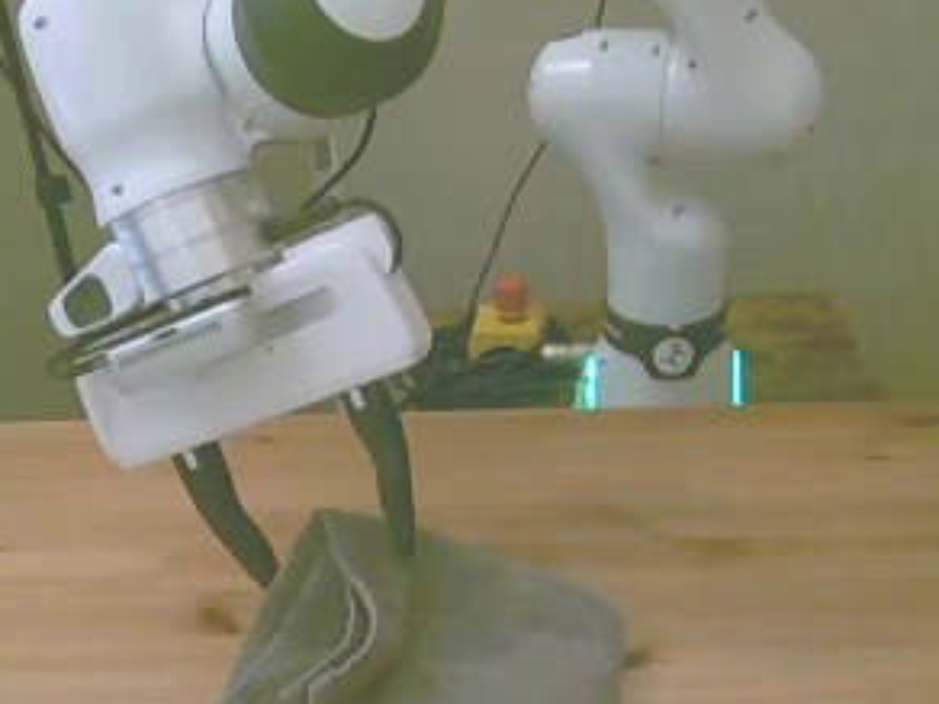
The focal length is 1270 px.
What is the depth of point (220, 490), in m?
0.717
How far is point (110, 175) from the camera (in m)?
0.639
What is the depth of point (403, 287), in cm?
66.9
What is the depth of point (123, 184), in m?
0.637
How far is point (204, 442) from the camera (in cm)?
71.1
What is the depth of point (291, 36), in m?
0.586
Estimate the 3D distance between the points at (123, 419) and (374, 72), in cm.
24.2
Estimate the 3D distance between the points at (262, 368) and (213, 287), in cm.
4.9
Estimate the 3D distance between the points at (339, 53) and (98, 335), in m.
0.208
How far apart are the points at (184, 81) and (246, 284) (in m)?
0.104
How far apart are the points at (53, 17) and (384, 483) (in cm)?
28.3
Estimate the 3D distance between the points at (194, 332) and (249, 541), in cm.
12.3
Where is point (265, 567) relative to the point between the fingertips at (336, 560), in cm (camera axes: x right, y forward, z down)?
-4.2, 0.6, 0.4
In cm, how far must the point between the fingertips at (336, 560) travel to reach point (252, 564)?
4.8
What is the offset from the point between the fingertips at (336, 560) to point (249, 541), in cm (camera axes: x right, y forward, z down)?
-4.9, -0.2, -1.1
